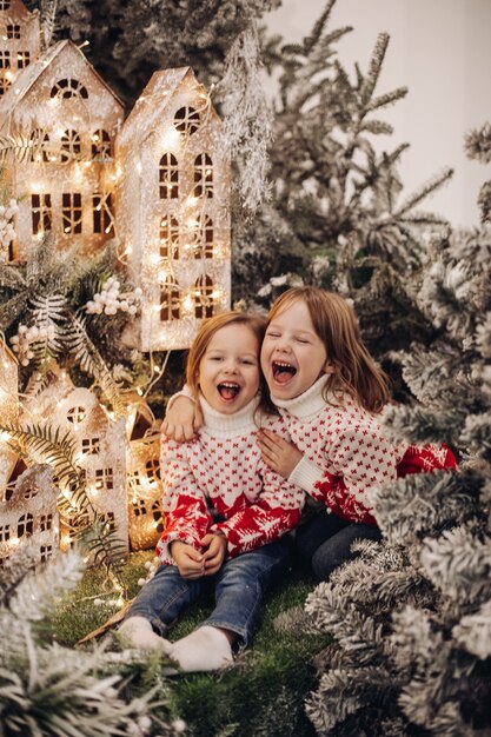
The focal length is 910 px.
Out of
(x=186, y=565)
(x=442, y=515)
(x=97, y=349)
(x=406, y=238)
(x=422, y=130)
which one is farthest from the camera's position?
(x=422, y=130)

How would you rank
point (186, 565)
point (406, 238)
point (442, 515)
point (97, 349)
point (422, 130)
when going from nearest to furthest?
point (442, 515) → point (186, 565) → point (97, 349) → point (406, 238) → point (422, 130)

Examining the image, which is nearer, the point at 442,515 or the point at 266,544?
the point at 442,515

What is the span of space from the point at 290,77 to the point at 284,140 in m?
0.25

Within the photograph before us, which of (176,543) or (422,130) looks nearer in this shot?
(176,543)

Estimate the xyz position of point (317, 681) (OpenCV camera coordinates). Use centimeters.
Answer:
(17, 75, 217)

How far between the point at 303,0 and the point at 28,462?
275cm

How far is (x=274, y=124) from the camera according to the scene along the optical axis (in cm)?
361

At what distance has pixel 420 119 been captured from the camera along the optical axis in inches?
180

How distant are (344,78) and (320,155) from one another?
0.31 metres

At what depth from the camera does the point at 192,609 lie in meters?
2.43

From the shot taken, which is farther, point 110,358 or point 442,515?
point 110,358

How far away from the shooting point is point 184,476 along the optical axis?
103 inches

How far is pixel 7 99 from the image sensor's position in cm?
265

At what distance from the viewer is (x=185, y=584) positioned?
2.42 metres

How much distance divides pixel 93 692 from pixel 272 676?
1.69 feet

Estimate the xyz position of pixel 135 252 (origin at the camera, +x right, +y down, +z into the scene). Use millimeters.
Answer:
(-331, -351, 2754)

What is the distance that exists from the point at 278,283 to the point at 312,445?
0.75 m

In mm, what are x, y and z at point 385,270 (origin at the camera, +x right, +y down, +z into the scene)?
(486, -341, 3162)

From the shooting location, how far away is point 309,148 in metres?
3.59

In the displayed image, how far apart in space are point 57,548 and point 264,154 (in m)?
1.34

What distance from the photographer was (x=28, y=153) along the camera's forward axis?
8.55 feet

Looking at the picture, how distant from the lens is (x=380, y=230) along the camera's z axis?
343 centimetres
